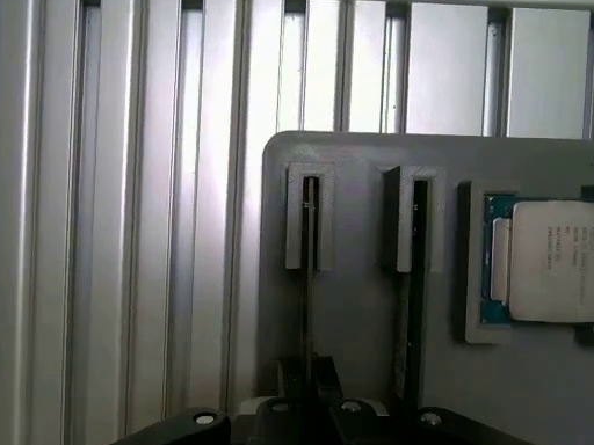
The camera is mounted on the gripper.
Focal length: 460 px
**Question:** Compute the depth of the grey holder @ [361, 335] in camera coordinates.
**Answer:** Roughly 17.1 centimetres from the viewpoint.

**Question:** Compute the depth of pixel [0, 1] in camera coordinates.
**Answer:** Roughly 17.3 centimetres from the viewpoint.

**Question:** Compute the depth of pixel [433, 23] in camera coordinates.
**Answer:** Roughly 18.2 centimetres from the viewpoint.

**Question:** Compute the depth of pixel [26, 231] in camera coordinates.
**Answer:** Roughly 17.3 centimetres from the viewpoint.

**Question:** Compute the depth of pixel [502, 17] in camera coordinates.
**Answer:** Roughly 18.6 centimetres from the viewpoint.

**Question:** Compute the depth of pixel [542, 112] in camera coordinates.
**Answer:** Roughly 18.3 centimetres from the viewpoint.

